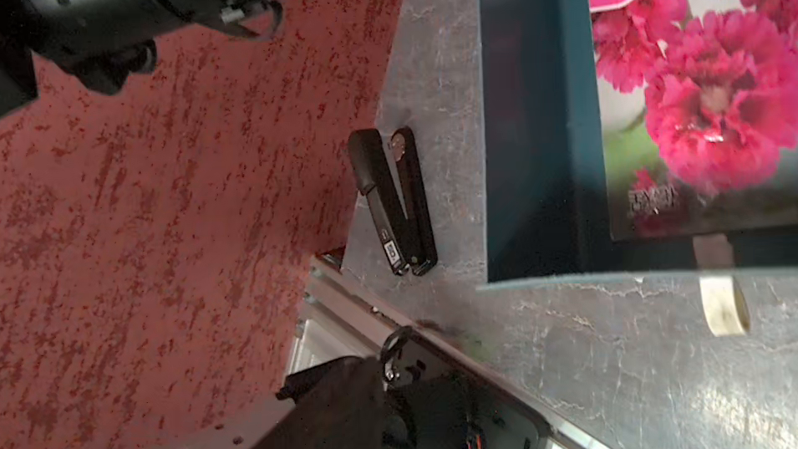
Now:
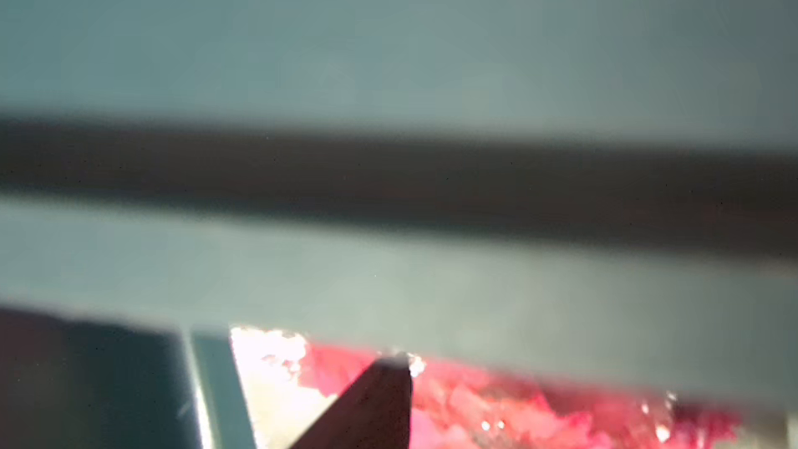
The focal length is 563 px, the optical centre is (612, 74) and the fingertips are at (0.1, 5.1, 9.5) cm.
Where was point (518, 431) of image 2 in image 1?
[712, 71]
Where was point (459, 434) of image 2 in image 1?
[688, 81]
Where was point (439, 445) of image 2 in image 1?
[679, 90]
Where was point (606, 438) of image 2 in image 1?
[751, 56]
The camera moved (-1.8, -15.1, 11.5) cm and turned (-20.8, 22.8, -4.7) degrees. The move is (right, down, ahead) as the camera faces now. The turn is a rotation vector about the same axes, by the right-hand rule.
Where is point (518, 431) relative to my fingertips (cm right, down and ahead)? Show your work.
Match in image 1: (712, 71)
Lens distortion: small
Corrected for the turn = (712, 71) rotated by (20.8, -22.8, 4.7) degrees = (491, -148)
Parallax in y = -148 - 431 = -579 px
Pixels from centre = -148 - 74 = -222 px
Depth = (focal length * move down - pixels from centre * move ahead) / parallax = (563 * (-15.1) - (-222) * 11.5) / (-579) = (-8501.3 - (-2553)) / (-579) = -5948.3 / (-579) = 10.3 cm
Right of the camera ≈ -1.7 cm
Down from the camera ≈ 6.1 cm
From the fingertips = (right, down, depth) - fingertips = (-1.7, 6.1, 10.3) - (0.1, 5.1, 9.5) = (-1.8, 1.0, 0.8) cm
Is that point where the fingertips would close? maybe
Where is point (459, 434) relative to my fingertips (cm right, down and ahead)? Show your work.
Match in image 1: (688, 81)
Lens distortion: small
Corrected for the turn = (688, 81) rotated by (20.8, -22.8, 4.7) degrees = (463, -140)
Parallax in y = -140 - 434 = -574 px
Pixels from centre = -140 - 74 = -214 px
Depth = (focal length * move down - pixels from centre * move ahead) / parallax = (563 * (-15.1) - (-214) * 11.5) / (-574) = (-8501.3 - (-2461)) / (-574) = -6040.3 / (-574) = 10.5 cm
Right of the camera ≈ -2.9 cm
Down from the camera ≈ 6.3 cm
From the fingertips = (right, down, depth) - fingertips = (-2.9, 6.3, 10.5) - (0.1, 5.1, 9.5) = (-3.0, 1.2, 1.0) cm
Is that point where the fingertips would close? maybe
